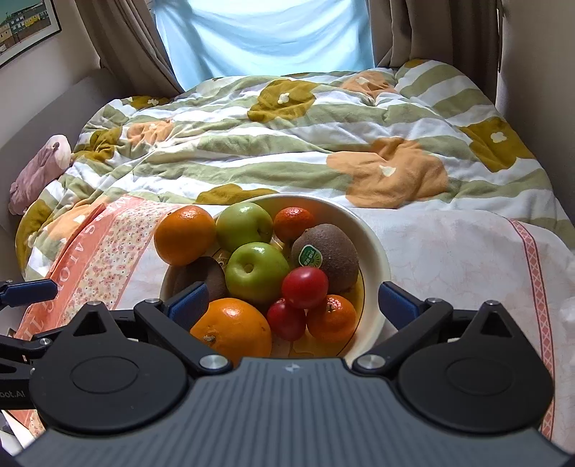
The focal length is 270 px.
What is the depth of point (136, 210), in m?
0.384
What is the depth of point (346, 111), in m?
0.691
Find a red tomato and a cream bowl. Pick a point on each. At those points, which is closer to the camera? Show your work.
Red tomato: at (304, 287), depth ≈ 17.9 cm
Cream bowl: at (377, 248), depth ≈ 21.1 cm
Depths: 17.9 < 21.1
Closer: red tomato
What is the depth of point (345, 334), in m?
0.181
